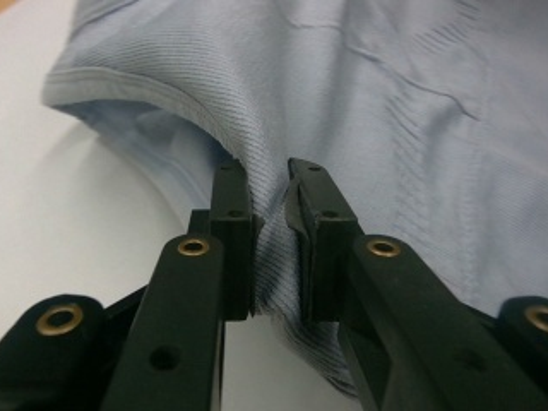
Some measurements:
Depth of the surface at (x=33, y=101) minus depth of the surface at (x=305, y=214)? 16.4 cm
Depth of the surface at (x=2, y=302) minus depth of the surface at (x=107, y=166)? -4.7 cm
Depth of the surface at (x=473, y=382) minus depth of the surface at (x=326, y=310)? -3.7 cm
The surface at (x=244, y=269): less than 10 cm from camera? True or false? true
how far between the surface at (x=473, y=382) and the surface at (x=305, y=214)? 5.0 cm
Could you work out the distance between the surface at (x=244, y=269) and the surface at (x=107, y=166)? 16.6 cm
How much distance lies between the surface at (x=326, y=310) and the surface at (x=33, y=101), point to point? 27.1 cm
